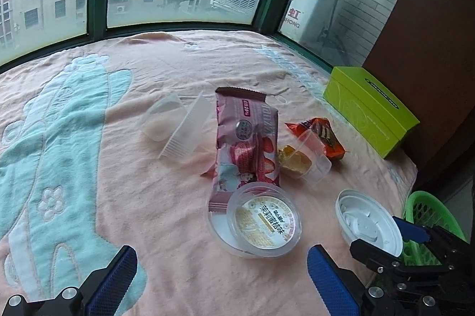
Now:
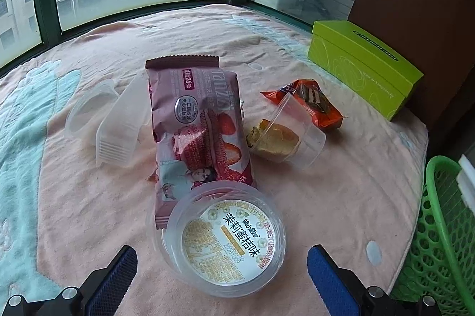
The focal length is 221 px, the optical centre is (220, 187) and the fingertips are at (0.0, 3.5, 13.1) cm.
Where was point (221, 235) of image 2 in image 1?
[258, 219]
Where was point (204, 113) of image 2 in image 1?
[255, 135]
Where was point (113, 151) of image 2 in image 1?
[179, 149]
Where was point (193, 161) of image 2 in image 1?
[243, 166]
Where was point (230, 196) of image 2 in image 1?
[267, 193]
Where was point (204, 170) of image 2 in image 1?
[249, 174]
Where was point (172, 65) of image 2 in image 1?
[234, 94]
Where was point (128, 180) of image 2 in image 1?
[184, 172]
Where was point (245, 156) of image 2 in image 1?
[277, 169]
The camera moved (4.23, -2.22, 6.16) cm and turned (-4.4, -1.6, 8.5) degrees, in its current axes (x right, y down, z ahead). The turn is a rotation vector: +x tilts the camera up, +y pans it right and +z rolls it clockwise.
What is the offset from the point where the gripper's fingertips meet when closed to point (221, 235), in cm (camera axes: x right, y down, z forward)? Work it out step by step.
In image 1: (258, 219)
Lens distortion: small
With the camera's turn undone = (258, 219) rotated by (4.4, 1.6, -8.5) degrees = (267, 196)
Disparity in x = 267 - 221 = 46 px
Pixels from centre = 267 - 220 = 47 px
Depth = (focal length · move right - pixels from centre · move ahead) / disparity = (221 · 4.23 - 47 · 6.16) / 46 = (934.83 - 289.52) / 46 = 645.31 / 46 = 14.0 cm
Right of the camera ≈ 0.1 cm
Down from the camera ≈ 3.2 cm
From the fingertips = (right, down, depth) - fingertips = (0.1, 3.2, 14.0) - (0.0, 3.5, 13.1) = (0.1, -0.3, 0.9) cm
Between the fingers? maybe
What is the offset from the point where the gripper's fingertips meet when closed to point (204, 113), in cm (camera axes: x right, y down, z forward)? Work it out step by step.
In image 1: (255, 135)
Lens distortion: small
With the camera's turn undone = (255, 135) rotated by (4.4, 1.6, -8.5) degrees = (253, 111)
Disparity in x = 253 - 204 = 49 px
Pixels from centre = 253 - 220 = 33 px
Depth = (focal length · move right - pixels from centre · move ahead) / disparity = (221 · 4.23 - 33 · 6.16) / 49 = (934.83 - 203.28) / 49 = 731.55 / 49 = 14.9 cm
Right of the camera ≈ -1.1 cm
Down from the camera ≈ -5.2 cm
From the fingertips = (right, down, depth) - fingertips = (-1.1, -5.2, 14.9) - (0.0, 3.5, 13.1) = (-1.1, -8.7, 1.8) cm
Between the fingers? no
